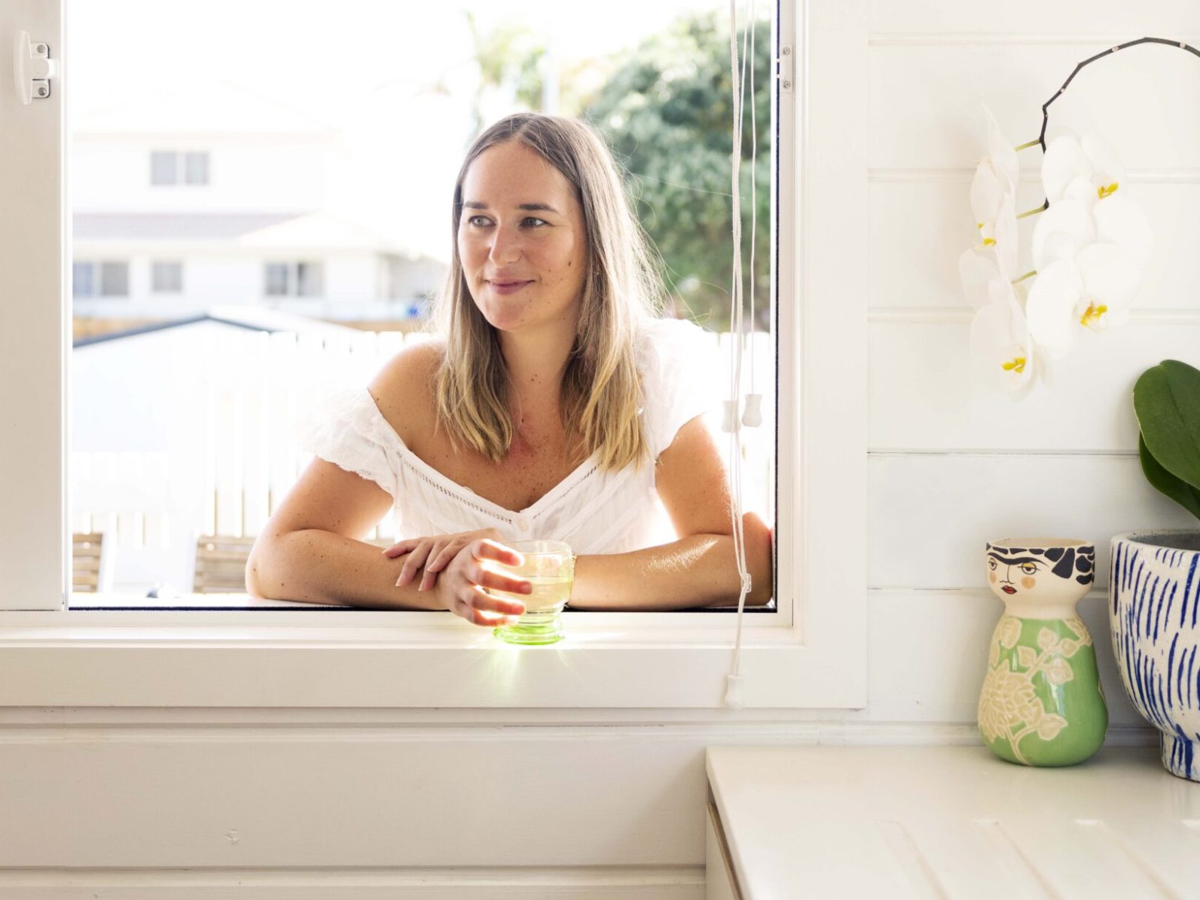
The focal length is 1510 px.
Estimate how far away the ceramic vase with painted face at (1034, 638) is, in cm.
140.0
